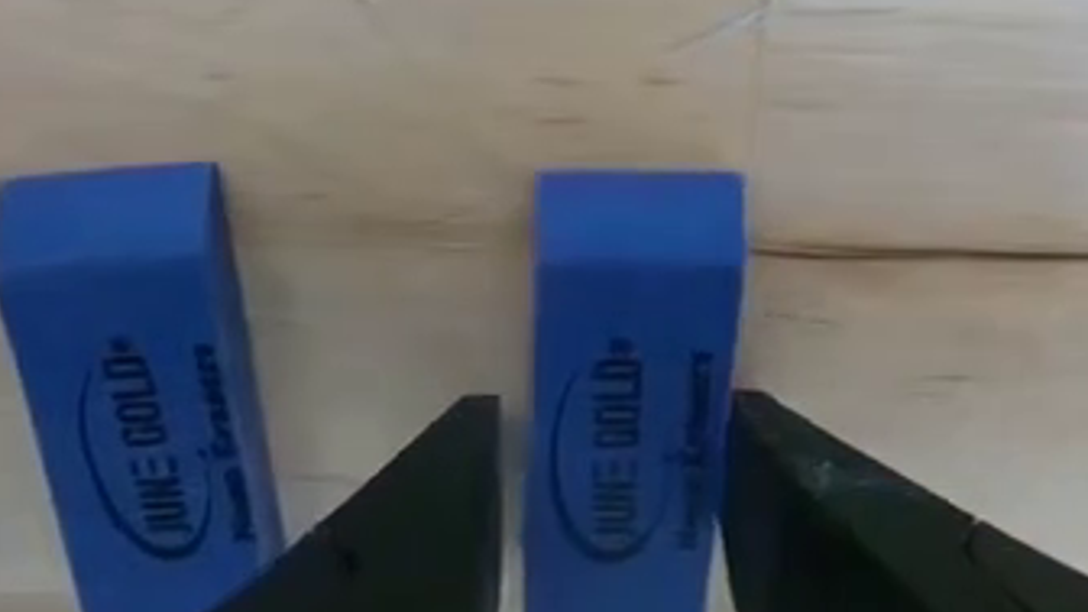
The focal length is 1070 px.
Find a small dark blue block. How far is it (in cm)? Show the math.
Position in the image: (639, 231)
Endpoints: (535, 398), (726, 407)
Apparent size = √((726 − 535)² + (407 − 398)²) = 191 px
Physical size ≈ 1.8 cm
Distance = focal length × physical size ÷ apparent size = 1070 × 1.8 ÷ 191 = 10.1 cm
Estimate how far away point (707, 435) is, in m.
0.10
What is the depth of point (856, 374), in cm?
10.9
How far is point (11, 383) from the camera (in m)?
0.11
